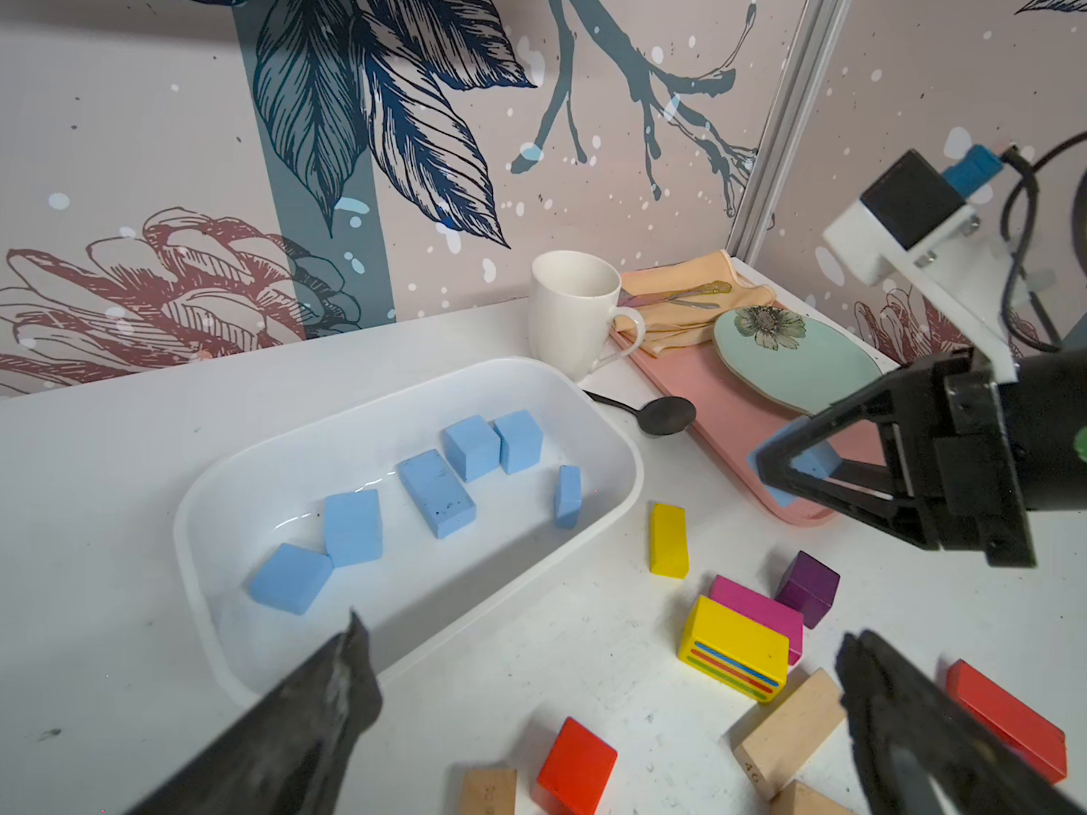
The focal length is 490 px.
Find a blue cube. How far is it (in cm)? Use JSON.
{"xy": [294, 574], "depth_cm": 28.2}
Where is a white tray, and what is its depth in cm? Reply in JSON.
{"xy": [418, 595], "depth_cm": 30.2}
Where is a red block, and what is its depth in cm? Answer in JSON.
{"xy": [1025, 731], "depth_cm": 29.2}
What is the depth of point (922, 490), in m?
0.186
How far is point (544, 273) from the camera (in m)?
0.452
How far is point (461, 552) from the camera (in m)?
0.328
